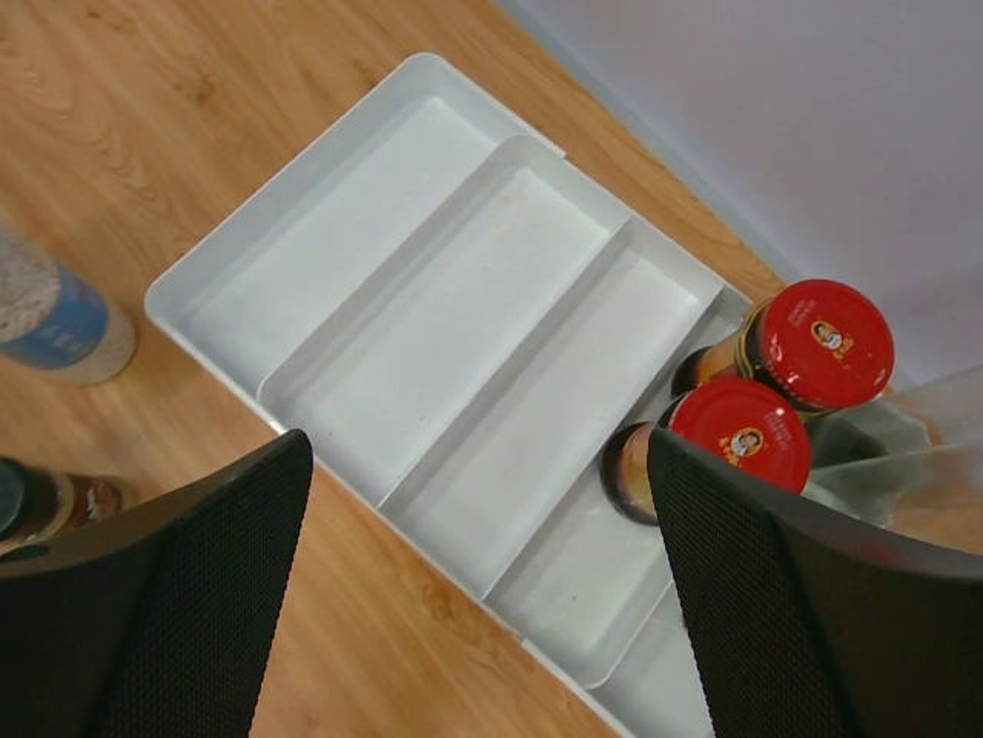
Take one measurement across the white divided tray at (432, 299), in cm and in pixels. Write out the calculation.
Actual size ≈ 26.8 cm
Edges: (405, 537), (667, 239)
Size in pixels = √((667 − 405)² + (537 − 239)²) = 397 px
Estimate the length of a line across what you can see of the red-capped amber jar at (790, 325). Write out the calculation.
Actual size ≈ 5.6 cm
Edges: (780, 392), (797, 283)
Size in pixels = √((797 − 780)² + (392 − 283)²) = 110 px
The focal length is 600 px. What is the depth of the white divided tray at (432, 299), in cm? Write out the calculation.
Distance from the camera = focal length × actual size ÷ size in pixels = 600 × 26.8 ÷ 397 = 40.5 cm
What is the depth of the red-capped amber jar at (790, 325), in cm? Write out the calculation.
Distance from the camera = focal length × actual size ÷ size in pixels = 600 × 5.6 ÷ 110 = 30.5 cm
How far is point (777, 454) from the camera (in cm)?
26.8
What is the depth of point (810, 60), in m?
0.355
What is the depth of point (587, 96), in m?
0.485
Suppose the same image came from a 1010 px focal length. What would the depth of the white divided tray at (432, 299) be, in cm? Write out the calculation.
Distance from the camera = focal length × actual size ÷ size in pixels = 1010 × 26.8 ÷ 397 = 68.2 cm
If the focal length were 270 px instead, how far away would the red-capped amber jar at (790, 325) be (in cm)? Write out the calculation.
Distance from the camera = focal length × actual size ÷ size in pixels = 270 × 5.6 ÷ 110 = 13.7 cm
